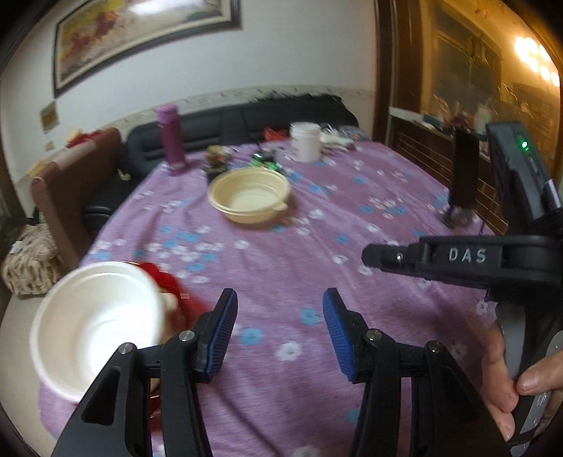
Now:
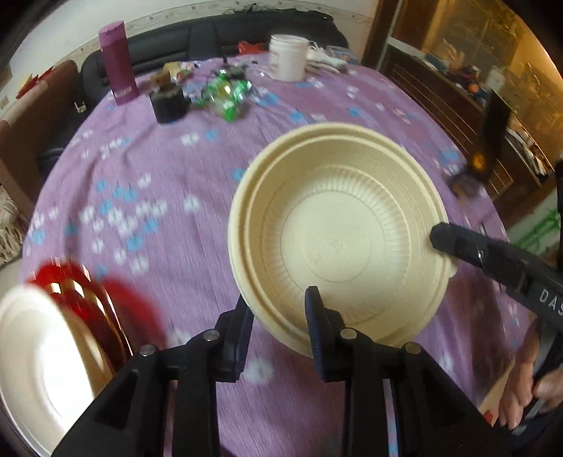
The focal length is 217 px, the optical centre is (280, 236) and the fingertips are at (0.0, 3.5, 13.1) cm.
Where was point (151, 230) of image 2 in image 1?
[210, 259]
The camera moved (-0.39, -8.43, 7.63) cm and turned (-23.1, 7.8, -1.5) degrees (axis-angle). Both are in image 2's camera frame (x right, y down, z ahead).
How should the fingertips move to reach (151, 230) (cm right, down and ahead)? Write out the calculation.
Match in image 1: (210, 259)
Lens distortion: significant, but it mostly cancels in the depth
With the camera's turn undone = (210, 259) rotated by (23.1, -7.8, 1.5) degrees = (172, 166)
Shift in y = 166 − 230 = -64 px
Pixels from centre = 166 − 236 = -70 px
Depth = (focal length × move down − pixels from centre × move ahead) ÷ shift = (217 × (-8.43) − (-70) × 7.63) ÷ (-64) = (-1829.31 − (-534.1)) ÷ (-64) = -1295.21 ÷ (-64) = 20.2 cm
Right of the camera ≈ -13.7 cm
Down from the camera ≈ -0.7 cm
From the fingertips = (right, down, depth) − fingertips = (-13.7, -0.7, 20.2) − (0.0, 3.5, 13.1) = (-13.7, -4.2, 7.1) cm
Between the fingers? no
